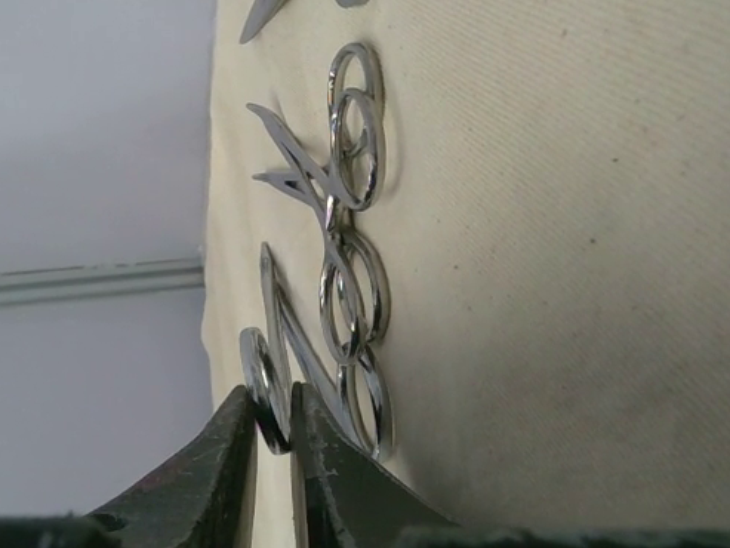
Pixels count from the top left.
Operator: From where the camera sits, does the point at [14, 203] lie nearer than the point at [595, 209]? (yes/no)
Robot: No.
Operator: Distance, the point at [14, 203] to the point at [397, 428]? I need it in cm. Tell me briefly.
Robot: roughly 54.0 cm
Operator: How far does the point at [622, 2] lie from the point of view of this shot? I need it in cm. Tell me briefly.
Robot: 6.5 cm.
